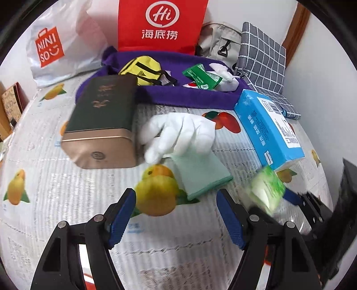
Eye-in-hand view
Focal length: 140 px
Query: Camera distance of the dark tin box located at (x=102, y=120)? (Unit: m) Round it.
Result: ~0.12 m
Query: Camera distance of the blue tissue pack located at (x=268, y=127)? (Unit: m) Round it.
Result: ~0.18 m
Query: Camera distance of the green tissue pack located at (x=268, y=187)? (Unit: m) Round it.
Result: ~0.14 m
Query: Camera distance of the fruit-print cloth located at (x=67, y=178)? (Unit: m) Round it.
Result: ~0.14 m
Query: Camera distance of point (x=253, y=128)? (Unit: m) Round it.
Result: ~0.22 m
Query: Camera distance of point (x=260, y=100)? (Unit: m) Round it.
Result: ~0.21 m
